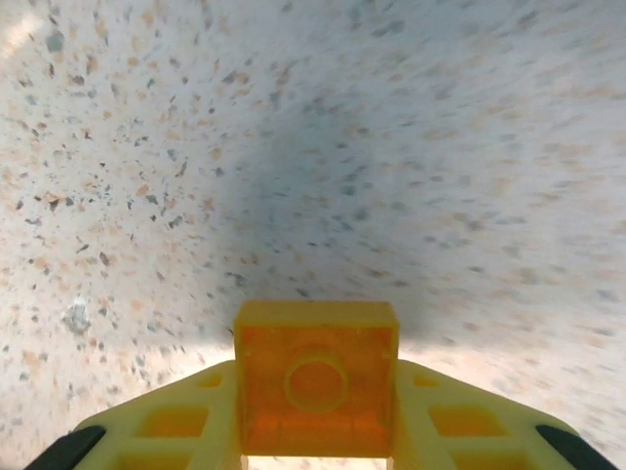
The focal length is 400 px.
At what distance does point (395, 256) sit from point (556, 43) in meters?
0.064

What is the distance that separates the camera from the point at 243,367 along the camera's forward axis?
0.280 ft

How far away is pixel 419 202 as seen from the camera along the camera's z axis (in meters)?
0.103

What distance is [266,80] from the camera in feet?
0.318

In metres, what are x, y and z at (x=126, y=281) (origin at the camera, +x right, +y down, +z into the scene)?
(-0.050, 0.013, 0.107)

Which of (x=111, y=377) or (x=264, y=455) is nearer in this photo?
(x=264, y=455)

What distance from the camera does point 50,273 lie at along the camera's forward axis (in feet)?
0.351

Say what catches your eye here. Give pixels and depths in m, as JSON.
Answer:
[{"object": "speckled table", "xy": [413, 139], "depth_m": 0.100}]

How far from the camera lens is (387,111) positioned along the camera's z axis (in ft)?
0.323

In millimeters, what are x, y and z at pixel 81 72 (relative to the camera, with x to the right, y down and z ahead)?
(-56, -40, 97)

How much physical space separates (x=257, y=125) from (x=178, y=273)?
0.144ft

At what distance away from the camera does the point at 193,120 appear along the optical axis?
9.9 centimetres

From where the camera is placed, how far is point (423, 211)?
0.339ft

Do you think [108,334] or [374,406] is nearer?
[374,406]

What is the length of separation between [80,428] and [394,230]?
7.8 centimetres

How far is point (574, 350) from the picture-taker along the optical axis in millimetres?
111

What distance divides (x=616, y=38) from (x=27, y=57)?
0.464 ft
